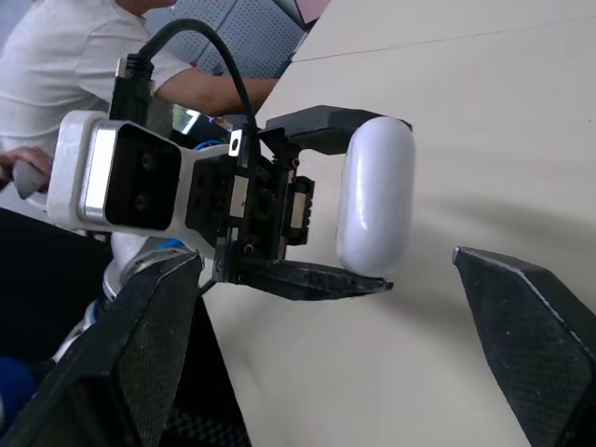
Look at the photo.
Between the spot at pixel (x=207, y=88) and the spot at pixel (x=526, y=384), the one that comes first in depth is the spot at pixel (x=526, y=384).
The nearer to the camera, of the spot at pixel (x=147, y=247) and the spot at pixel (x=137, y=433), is the spot at pixel (x=137, y=433).
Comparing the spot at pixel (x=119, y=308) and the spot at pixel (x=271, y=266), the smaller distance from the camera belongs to the spot at pixel (x=119, y=308).
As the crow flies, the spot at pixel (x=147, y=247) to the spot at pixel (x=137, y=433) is 251 mm.
